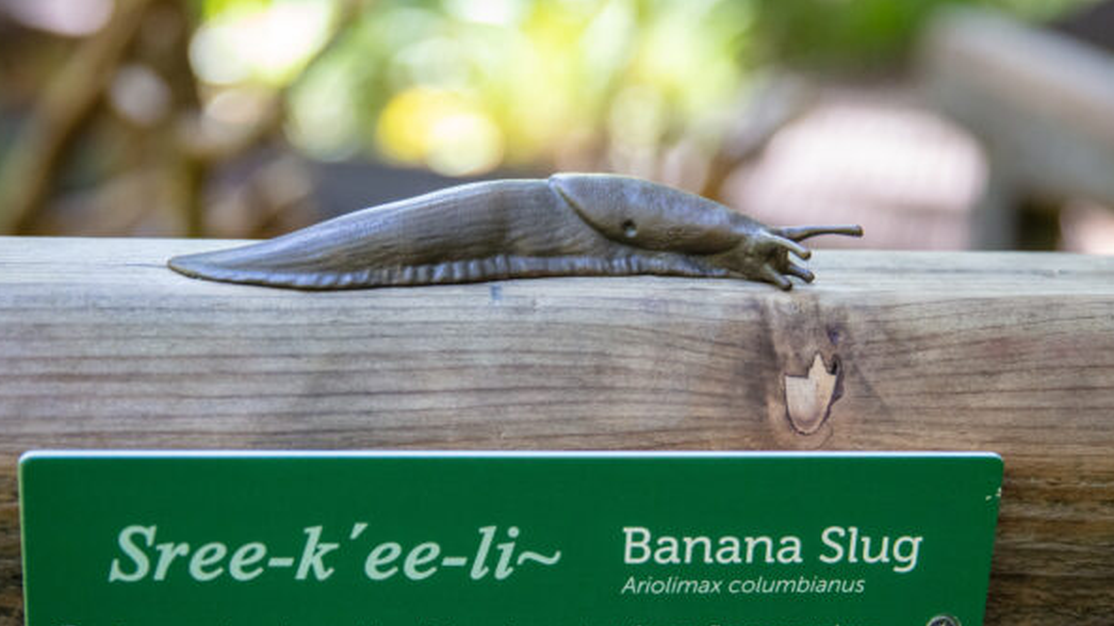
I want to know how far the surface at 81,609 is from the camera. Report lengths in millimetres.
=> 440 mm
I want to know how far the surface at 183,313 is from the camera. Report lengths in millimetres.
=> 448 mm
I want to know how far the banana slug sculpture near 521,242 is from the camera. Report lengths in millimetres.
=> 476 mm
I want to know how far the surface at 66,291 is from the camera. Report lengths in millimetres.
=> 448 mm
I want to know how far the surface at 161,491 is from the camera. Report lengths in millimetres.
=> 434 mm
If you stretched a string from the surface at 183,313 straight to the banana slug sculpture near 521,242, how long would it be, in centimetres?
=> 8.0 cm
